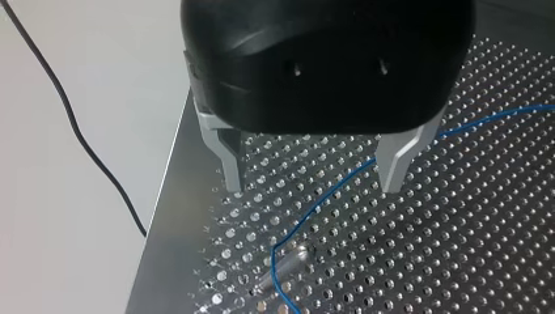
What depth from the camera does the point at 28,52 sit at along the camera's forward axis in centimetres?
41.3

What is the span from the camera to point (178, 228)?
36.9 cm

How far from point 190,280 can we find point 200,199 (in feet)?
0.25

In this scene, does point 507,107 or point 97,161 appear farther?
point 507,107

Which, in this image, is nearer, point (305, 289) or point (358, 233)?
point (305, 289)

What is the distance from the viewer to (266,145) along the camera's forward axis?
0.42 metres

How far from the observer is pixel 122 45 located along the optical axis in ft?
1.45

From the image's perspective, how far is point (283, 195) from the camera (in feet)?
1.32

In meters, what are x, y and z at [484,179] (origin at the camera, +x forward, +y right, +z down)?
(0.458, 0.232, 0.012)

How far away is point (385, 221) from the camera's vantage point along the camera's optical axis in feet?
1.35

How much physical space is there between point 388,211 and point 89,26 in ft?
1.26

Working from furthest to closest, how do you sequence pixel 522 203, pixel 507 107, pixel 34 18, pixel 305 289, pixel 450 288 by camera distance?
1. pixel 507 107
2. pixel 522 203
3. pixel 34 18
4. pixel 450 288
5. pixel 305 289

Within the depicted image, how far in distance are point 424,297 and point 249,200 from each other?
196 mm

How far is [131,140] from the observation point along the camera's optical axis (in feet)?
1.30

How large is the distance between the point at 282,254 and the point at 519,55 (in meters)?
0.44

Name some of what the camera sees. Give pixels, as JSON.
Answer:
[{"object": "post", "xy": [284, 266]}]

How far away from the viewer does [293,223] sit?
1.289ft

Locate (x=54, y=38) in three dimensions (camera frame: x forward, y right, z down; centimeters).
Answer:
(42.6, -24.3, -14.0)
